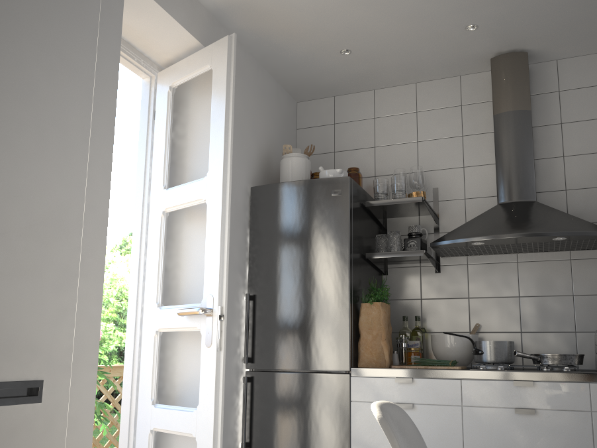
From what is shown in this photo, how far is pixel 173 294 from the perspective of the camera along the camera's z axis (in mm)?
2832

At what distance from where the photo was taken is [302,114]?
3968 mm

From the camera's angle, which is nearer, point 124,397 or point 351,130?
point 124,397

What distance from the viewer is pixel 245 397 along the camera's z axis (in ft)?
9.65

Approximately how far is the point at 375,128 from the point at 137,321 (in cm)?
190

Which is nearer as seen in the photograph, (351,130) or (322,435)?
(322,435)

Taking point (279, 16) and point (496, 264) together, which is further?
point (496, 264)

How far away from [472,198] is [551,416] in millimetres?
1368

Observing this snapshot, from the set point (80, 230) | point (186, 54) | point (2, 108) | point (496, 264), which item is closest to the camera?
point (2, 108)

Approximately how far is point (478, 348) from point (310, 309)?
86 centimetres

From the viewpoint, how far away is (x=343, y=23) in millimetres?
3068

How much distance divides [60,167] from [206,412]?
1.41 meters

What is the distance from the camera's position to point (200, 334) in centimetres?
273

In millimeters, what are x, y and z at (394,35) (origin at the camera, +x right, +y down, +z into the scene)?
(513, -1000, 3172)

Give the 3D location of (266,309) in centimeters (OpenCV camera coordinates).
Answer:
(-17, 44, 303)

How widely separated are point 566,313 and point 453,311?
1.93 ft

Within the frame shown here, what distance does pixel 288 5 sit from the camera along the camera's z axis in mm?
2923

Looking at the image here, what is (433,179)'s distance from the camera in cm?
352

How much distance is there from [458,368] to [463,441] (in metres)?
0.32

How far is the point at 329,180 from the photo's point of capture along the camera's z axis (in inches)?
120

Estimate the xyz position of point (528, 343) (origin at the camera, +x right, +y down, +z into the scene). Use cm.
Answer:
(124, 64, 313)

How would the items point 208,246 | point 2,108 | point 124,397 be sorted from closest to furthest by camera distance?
point 2,108 < point 208,246 < point 124,397

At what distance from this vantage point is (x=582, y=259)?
123 inches
